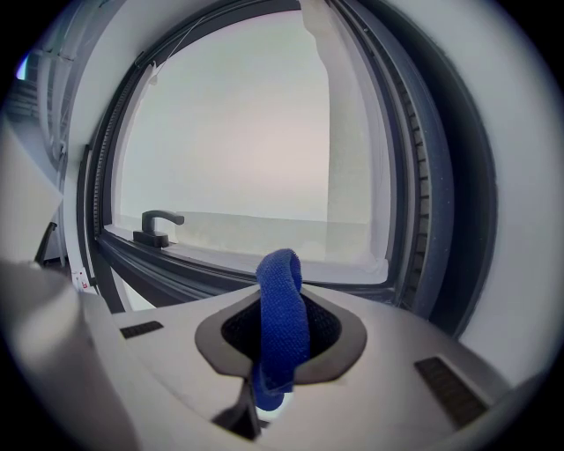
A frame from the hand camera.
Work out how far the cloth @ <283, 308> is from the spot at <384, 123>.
~18.6 cm
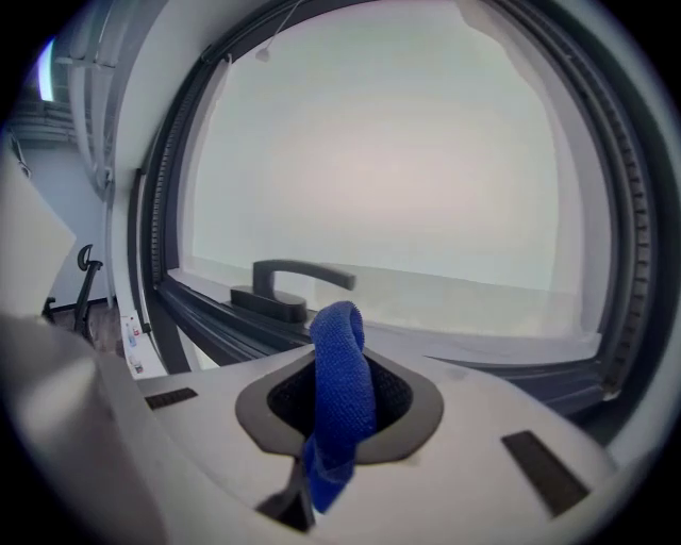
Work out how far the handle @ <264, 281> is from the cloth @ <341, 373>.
~14.6 cm
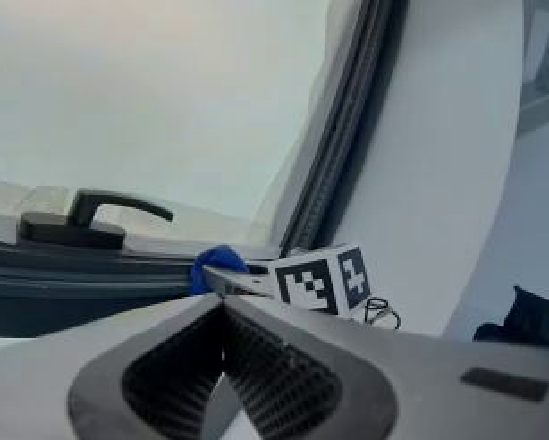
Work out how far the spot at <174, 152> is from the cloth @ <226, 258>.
~15.4 cm
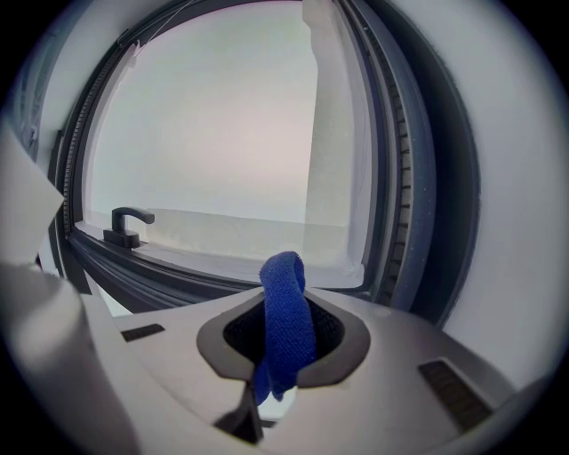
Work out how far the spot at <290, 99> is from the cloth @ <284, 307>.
~21.6 cm
